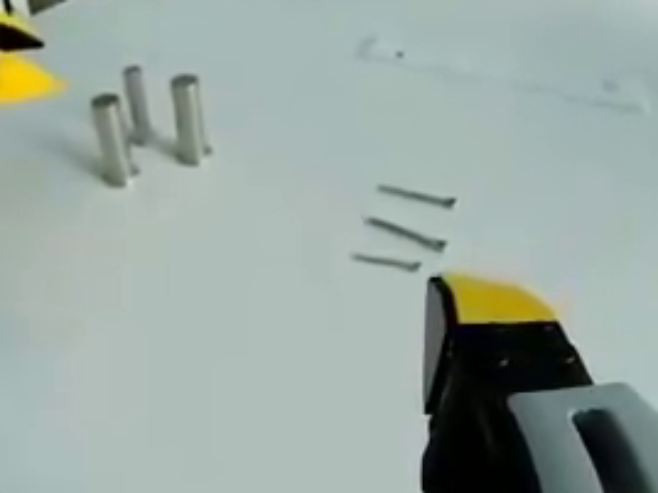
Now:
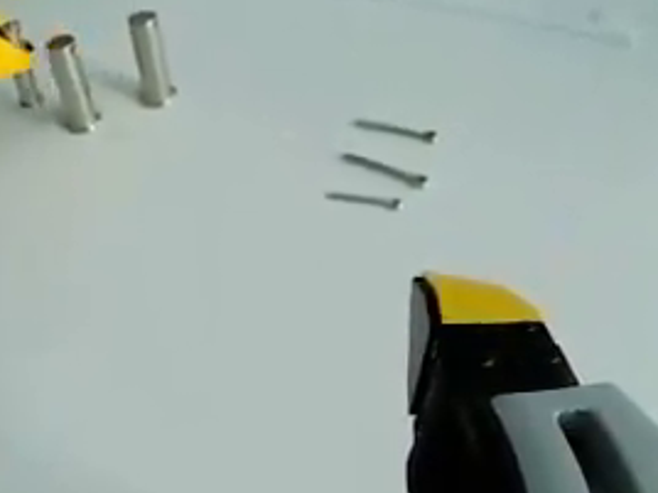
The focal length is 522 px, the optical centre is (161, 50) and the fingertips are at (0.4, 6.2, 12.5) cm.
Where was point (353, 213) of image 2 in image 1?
[375, 275]
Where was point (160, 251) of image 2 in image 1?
[192, 303]
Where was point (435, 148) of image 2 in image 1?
[455, 213]
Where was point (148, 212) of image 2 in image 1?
[181, 265]
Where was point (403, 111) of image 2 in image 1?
[425, 177]
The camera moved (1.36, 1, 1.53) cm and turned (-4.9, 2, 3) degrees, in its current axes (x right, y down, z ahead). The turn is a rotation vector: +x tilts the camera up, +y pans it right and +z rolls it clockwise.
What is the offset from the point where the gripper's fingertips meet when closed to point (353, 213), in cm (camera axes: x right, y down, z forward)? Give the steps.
Same point in image 1: (375, 275)
Lens distortion: too large to triangulate
Depth by eye ≈ 24.5 cm
Right of the camera ≈ 9.8 cm
Down from the camera ≈ 8.3 cm
From the fingertips = (right, down, depth) - fingertips = (9.8, 8.3, 24.5) - (0.4, 6.2, 12.5) = (9.4, 2.1, 12.0) cm
Is that point where the fingertips would close? no
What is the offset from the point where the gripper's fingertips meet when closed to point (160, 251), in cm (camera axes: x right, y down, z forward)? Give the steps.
Same point in image 1: (192, 303)
Lens distortion: too large to triangulate
Depth by eye ≈ 24.6 cm
Right of the camera ≈ 0.0 cm
Down from the camera ≈ 10.0 cm
From the fingertips = (right, down, depth) - fingertips = (0.0, 10.0, 24.6) - (0.4, 6.2, 12.5) = (-0.4, 3.8, 12.1) cm
Is that point where the fingertips would close? no
